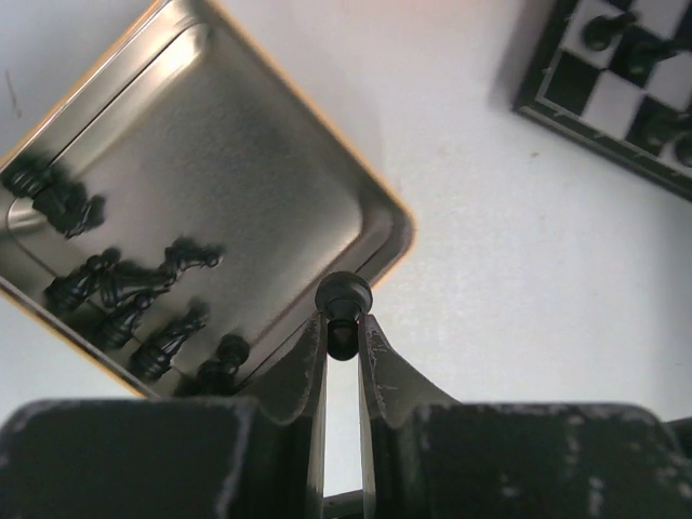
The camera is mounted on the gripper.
How far from the camera would you say the surface at (x=296, y=441) is in mm? Use a full sentence.
The surface at (x=296, y=441) is at a depth of 68 mm.
distance the surface at (x=328, y=128) and the surface at (x=193, y=110)
I need it in mm. Use a full sentence.
The actual distance between the surface at (x=328, y=128) and the surface at (x=193, y=110) is close to 92 mm.
The surface at (x=226, y=114) or the surface at (x=487, y=284): which one is nearer the camera? Use a full sentence.
Between the surface at (x=226, y=114) and the surface at (x=487, y=284), the one that comes first in depth is the surface at (x=226, y=114).
Can you measure the surface at (x=92, y=381) to the surface at (x=487, y=284) in mm? Use a full sentence.
The straight-line distance between the surface at (x=92, y=381) and the surface at (x=487, y=284) is 287 mm.
The surface at (x=328, y=128) or the surface at (x=92, y=381), which one's closer? Use a full sentence.
Looking at the surface at (x=92, y=381) and the surface at (x=328, y=128), the camera sits closer to the surface at (x=328, y=128).
What's the straight distance from the surface at (x=296, y=441) over to the surface at (x=226, y=114) in mm? Use a full sentence.
Measured point to point, the surface at (x=296, y=441) and the surface at (x=226, y=114) are 237 mm apart.
Report the depth value at the surface at (x=31, y=245). I need it in mm. Use a full sentence.
The range from the camera to the surface at (x=31, y=245) is 255 mm.
